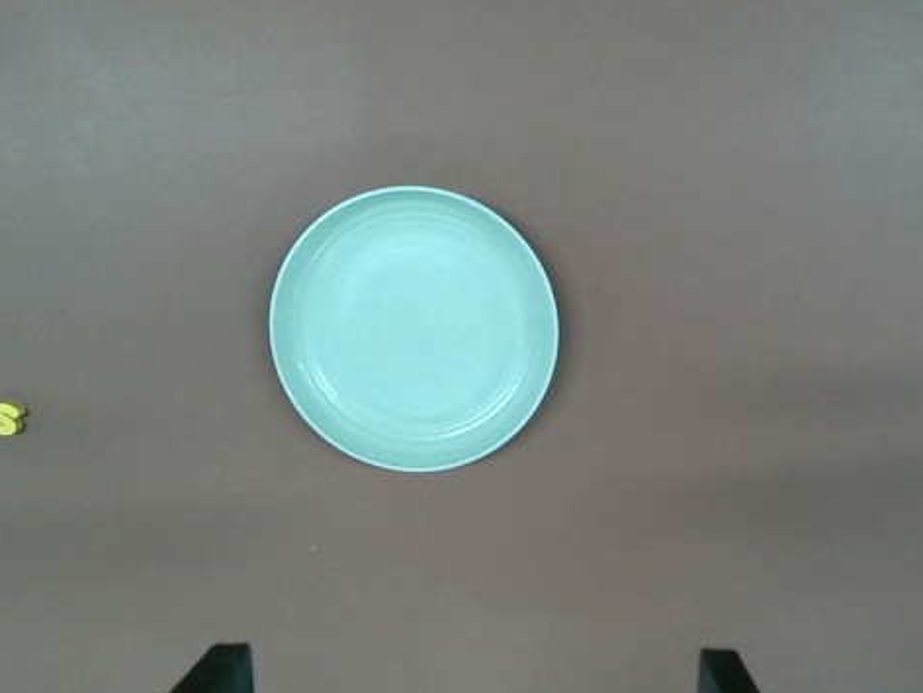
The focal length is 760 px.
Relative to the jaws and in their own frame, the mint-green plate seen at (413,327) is 7.1 cm left, 6.0 cm up and 38.8 cm forward.
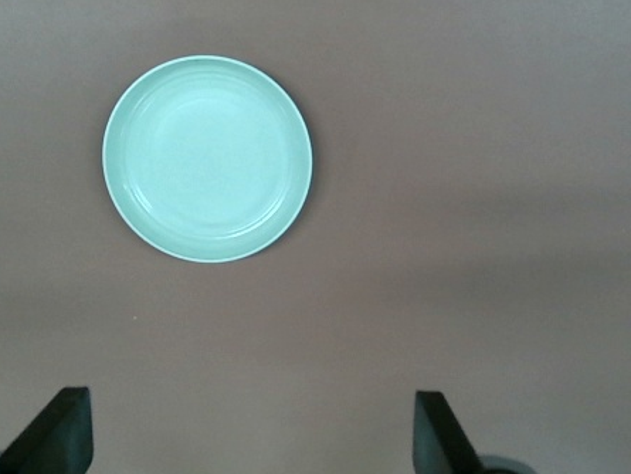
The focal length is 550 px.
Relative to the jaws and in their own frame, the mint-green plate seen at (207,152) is 7.1 cm left, 6.6 cm up and 38.7 cm forward.
